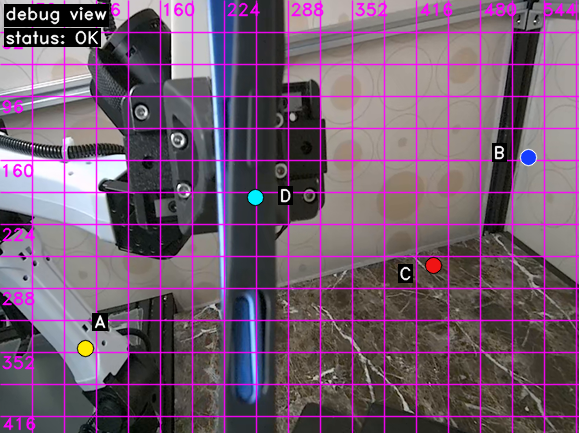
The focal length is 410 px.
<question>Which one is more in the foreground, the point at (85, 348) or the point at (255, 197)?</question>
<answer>point at (255, 197)</answer>
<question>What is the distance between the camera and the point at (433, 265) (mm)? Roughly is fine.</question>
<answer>837</answer>
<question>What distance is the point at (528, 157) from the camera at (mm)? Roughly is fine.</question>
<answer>850</answer>
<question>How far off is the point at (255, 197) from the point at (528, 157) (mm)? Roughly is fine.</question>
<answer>907</answer>
